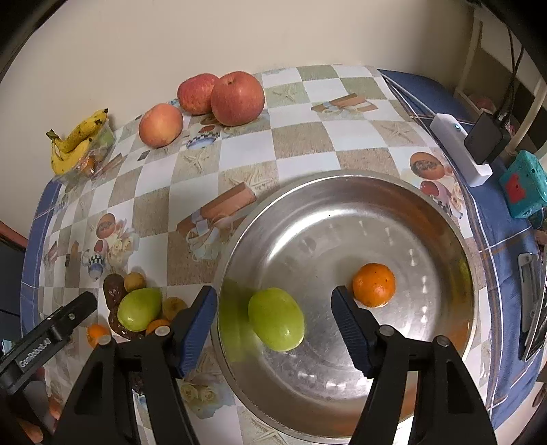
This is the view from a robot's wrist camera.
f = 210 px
I want to know how far the spot at pixel <132, 175> is from the camera. Use metres. -> Roughly 0.265 meters.
Along the viewing direction, how far away is the steel bowl seen at <427, 212> (metres)? -> Roughly 0.155 meters.
the camera and the green fruit seen at <276, 319> less than 0.1 meters apart? -> No.
